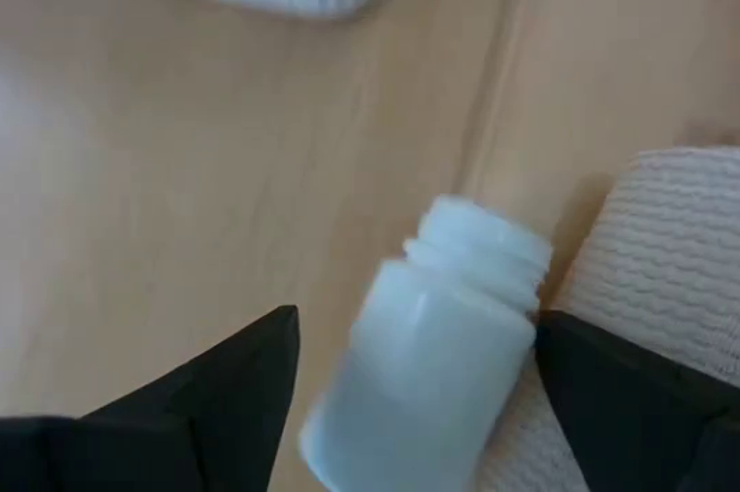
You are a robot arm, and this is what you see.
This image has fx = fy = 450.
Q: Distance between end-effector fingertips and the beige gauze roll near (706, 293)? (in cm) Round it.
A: 6
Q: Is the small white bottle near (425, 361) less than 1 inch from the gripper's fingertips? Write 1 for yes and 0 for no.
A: 1
